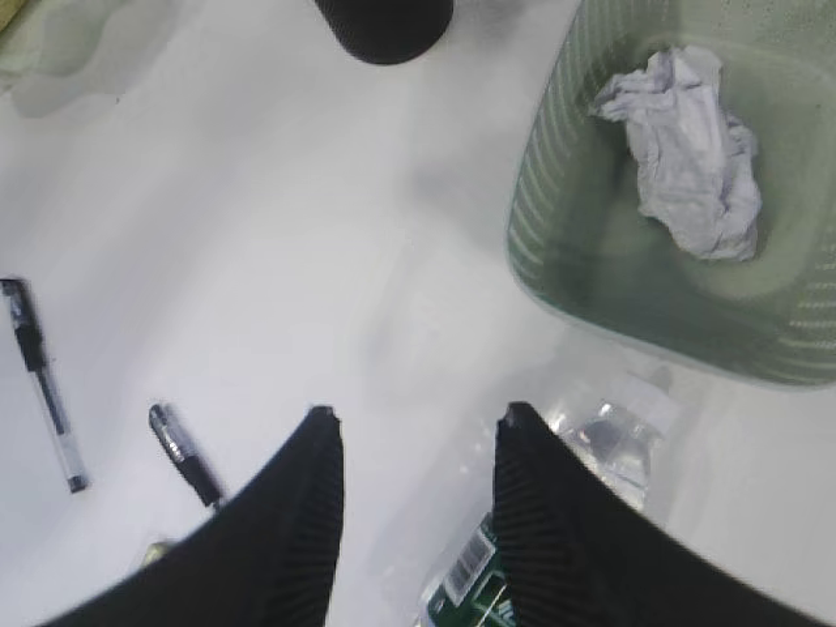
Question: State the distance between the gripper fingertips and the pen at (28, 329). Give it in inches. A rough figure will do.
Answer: 15 in in a straight line.

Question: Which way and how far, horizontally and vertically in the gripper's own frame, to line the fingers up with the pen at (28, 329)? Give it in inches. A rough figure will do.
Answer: Shift 10 in to the left and 5 in down.

